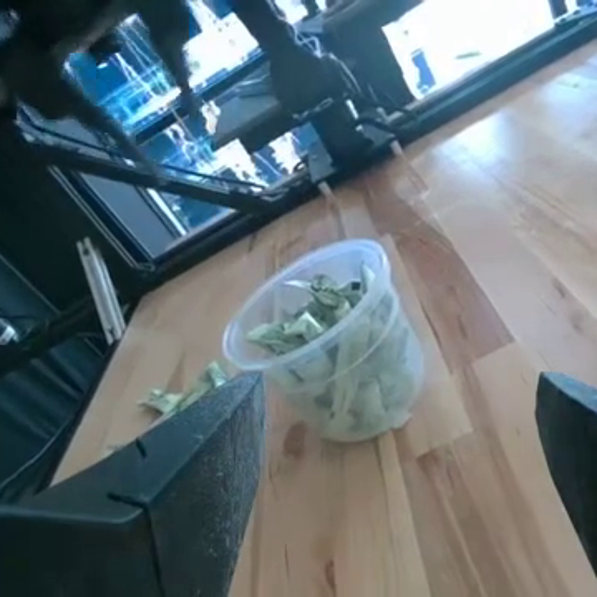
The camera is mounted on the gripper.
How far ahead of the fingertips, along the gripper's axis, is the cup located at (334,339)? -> Approximately 145 millimetres.
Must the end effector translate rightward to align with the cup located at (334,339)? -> no
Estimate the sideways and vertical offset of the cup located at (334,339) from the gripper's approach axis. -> Left 22 millimetres, then down 55 millimetres.
